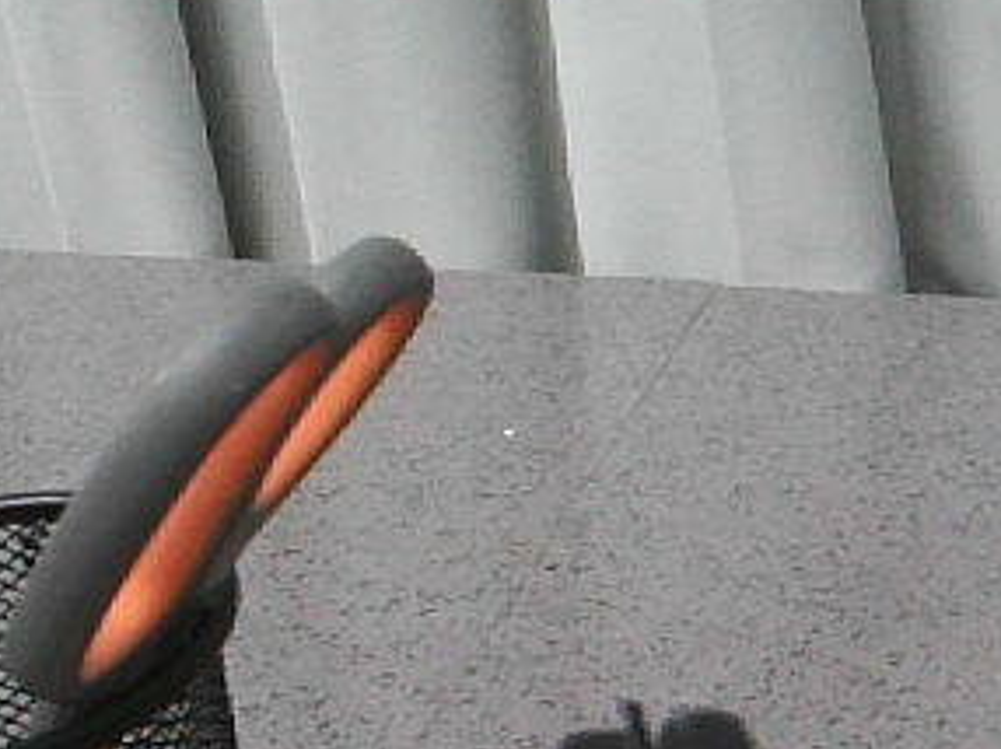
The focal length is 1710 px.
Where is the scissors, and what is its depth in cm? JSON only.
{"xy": [243, 414], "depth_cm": 20.2}
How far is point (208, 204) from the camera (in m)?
0.718
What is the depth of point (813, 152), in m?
0.619
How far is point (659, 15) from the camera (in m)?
0.613
